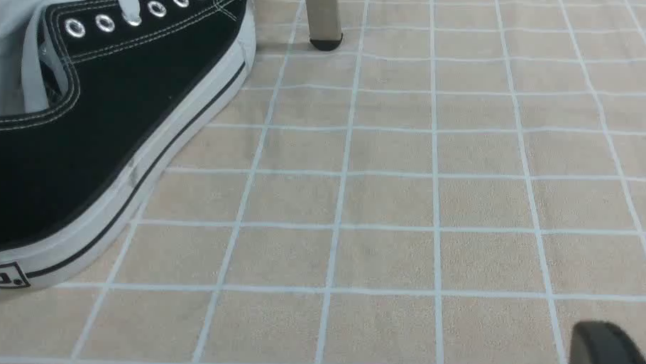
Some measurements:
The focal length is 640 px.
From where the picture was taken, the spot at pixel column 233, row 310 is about 29.7 cm away.
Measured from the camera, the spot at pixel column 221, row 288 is 30.9 cm away.
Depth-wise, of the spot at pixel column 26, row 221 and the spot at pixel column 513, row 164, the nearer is the spot at pixel column 26, row 221.
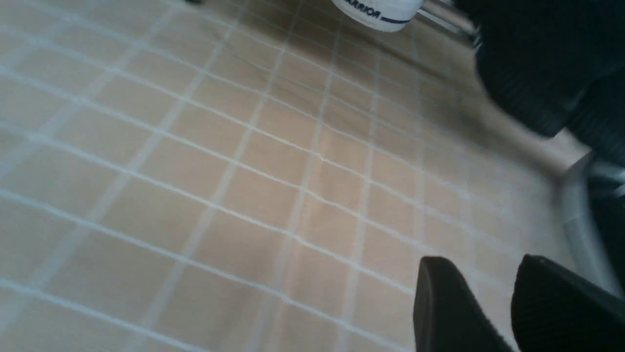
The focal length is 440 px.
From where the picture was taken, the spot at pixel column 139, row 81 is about 28.7 cm away.
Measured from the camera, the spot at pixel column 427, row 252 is 30.7 cm away.
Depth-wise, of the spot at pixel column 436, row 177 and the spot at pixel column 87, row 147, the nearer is the spot at pixel column 87, row 147.
